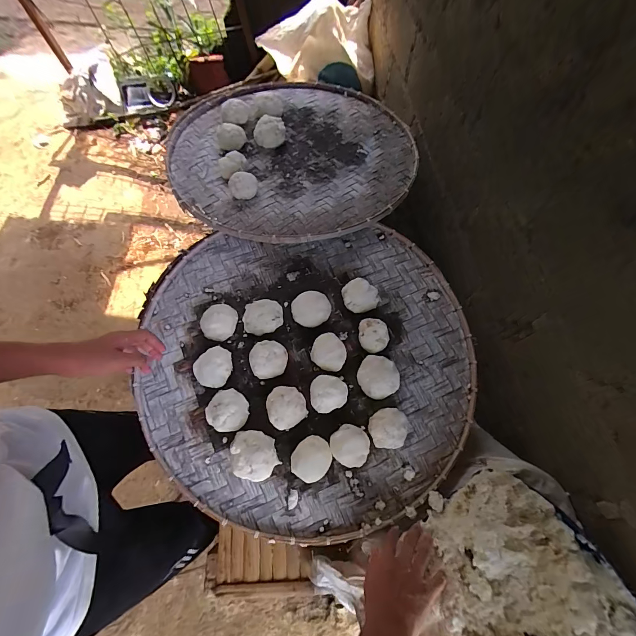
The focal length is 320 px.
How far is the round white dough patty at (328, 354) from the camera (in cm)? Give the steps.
Edge pixels: (329, 332), (329, 372)
Real size ≈ 8.3 cm
Size in pixels = 372 − 332 = 40 px
Distance = focal length × real size ÷ size in pixels = 320 × 8.3 ÷ 40 = 66.4 cm
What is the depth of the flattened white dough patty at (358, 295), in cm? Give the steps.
Edge pixels: (341, 295), (379, 295)
Real size ≈ 8.6 cm
Size in pixels = 379 − 341 = 38 px
Distance = focal length × real size ÷ size in pixels = 320 × 8.6 ÷ 38 = 72.4 cm
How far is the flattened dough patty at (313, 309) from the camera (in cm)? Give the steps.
Edge pixels: (290, 309), (331, 309)
Real size ≈ 9.0 cm
Size in pixels = 331 − 290 = 41 px
Distance = focal length × real size ÷ size in pixels = 320 × 9.0 ÷ 41 = 70.2 cm
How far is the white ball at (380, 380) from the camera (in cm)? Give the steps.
Edge pixels: (378, 355), (378, 400)
Real size ≈ 9.2 cm
Size in pixels = 400 − 355 = 45 px
Distance = focal length × real size ÷ size in pixels = 320 × 9.2 ÷ 45 = 65.4 cm
